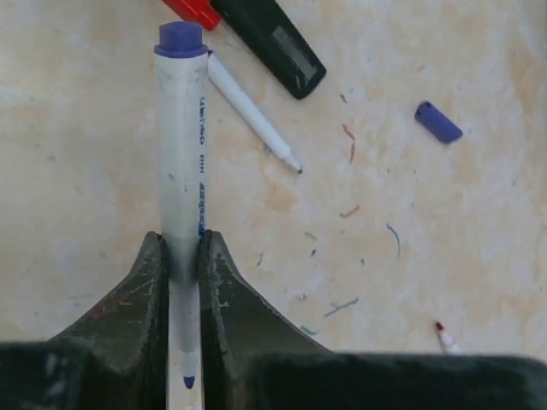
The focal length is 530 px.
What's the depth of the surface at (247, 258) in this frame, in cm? Estimated at 28.0cm.
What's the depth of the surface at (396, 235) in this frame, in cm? Estimated at 33.1cm.
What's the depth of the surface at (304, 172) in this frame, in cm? Estimated at 29.4cm.
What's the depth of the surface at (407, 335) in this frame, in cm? Estimated at 34.1cm.
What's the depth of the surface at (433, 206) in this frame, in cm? Estimated at 34.4cm.
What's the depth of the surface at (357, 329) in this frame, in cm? Estimated at 32.1cm.
